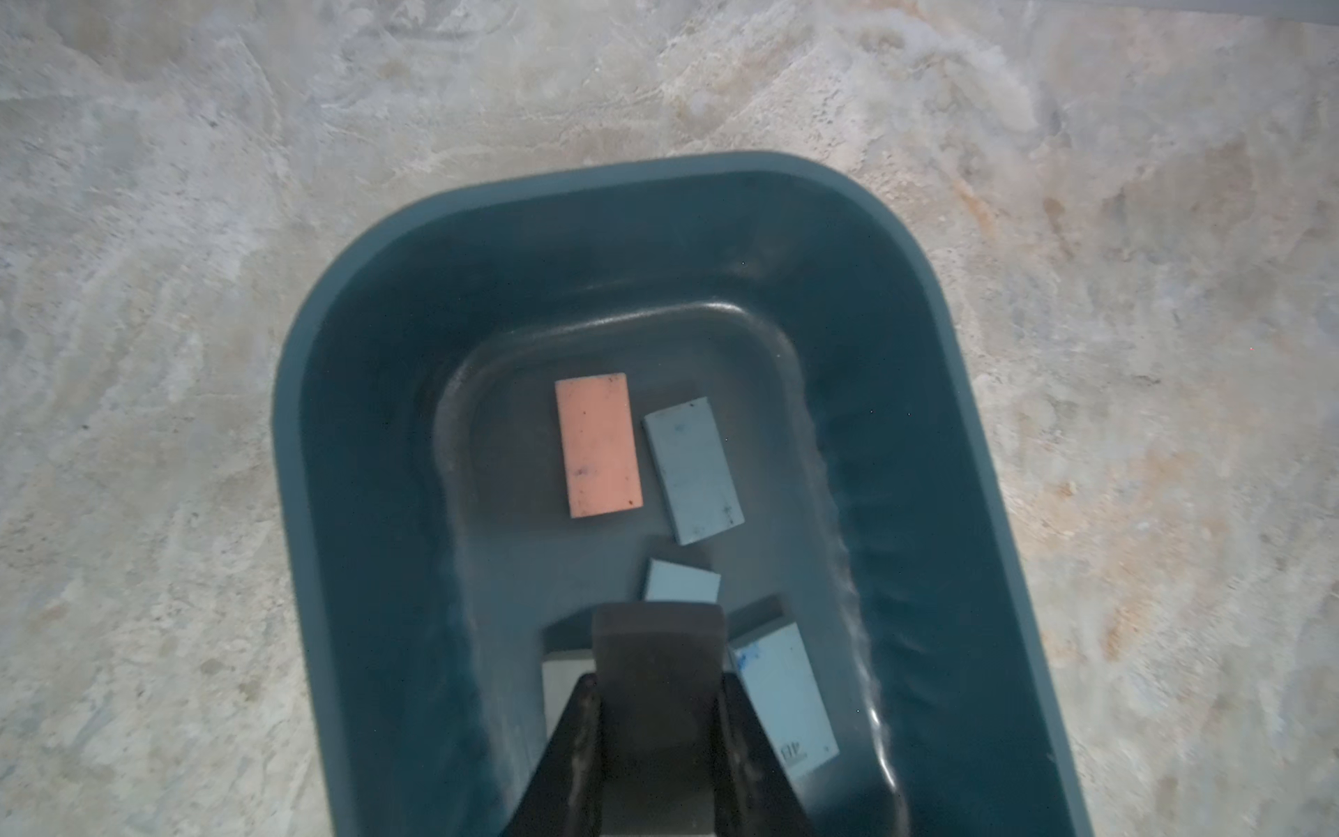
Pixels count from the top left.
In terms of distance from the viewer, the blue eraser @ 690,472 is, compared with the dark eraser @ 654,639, farther.
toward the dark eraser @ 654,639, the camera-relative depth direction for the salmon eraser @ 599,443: closer
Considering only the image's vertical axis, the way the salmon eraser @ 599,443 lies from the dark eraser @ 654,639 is up.
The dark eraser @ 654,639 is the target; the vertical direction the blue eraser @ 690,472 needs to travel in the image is down.
